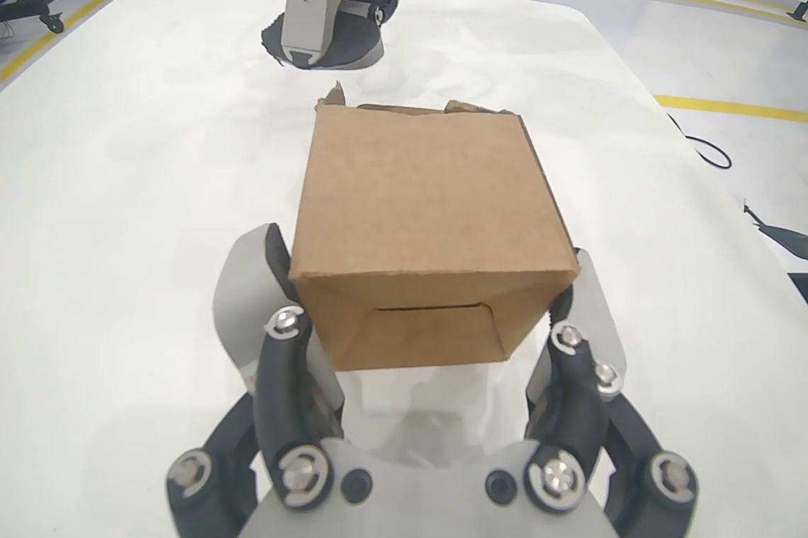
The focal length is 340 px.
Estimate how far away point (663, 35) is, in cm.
198.0
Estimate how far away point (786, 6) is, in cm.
255.3
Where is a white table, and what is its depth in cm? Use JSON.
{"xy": [127, 151], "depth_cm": 21.6}
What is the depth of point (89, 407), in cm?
12.8
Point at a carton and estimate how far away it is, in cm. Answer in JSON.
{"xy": [419, 202], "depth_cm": 10.1}
